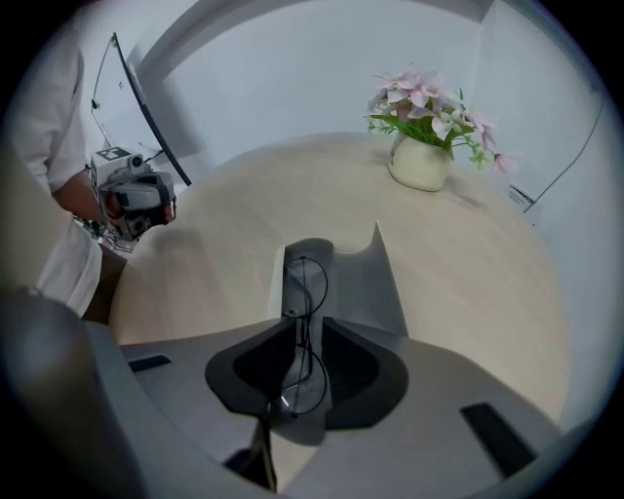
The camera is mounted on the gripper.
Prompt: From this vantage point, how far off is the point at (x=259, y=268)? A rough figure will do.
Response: approximately 15 cm

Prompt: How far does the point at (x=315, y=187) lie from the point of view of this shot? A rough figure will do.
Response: approximately 23 cm

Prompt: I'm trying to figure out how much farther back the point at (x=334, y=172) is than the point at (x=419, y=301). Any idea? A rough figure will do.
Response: approximately 14 cm

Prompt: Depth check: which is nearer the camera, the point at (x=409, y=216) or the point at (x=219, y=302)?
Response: the point at (x=219, y=302)

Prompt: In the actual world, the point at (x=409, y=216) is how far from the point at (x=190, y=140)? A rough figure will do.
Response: approximately 151 cm

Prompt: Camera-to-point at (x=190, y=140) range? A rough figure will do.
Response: approximately 81 cm

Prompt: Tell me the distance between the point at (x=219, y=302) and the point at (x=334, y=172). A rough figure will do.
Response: approximately 28 cm

